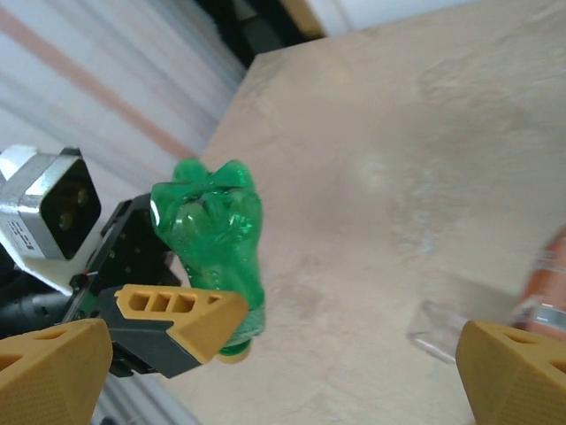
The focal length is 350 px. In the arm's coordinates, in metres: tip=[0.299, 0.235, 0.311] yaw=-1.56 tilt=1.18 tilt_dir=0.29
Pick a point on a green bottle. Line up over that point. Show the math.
Green bottle: at (213, 240)
Going straight down, the gripper lands at: (482, 421)
Error right in the image ~ -0.054 m
Error up in the image ~ 0.060 m
Image right, in the arm's axes = (cos(yaw), sin(yaw)) = (cos(-1.56), sin(-1.56)) = (0.011, -1.000)
Image up, in the arm's axes = (-sin(yaw), cos(yaw)) = (1.000, 0.011)
Move = error right * image right + error up * image up = -0.054 * (0.011, -1.000) + 0.060 * (1.000, 0.011) = (0.059, 0.055) m
Goal = tip + move = (0.299, 0.235) + (0.059, 0.055) = (0.358, 0.290) m
Distance to move = sqrt(0.059**2 + 0.055**2) = 0.081 m
Lined up before moving (within 0.02 m)? 0.081 >= 0.02, so no
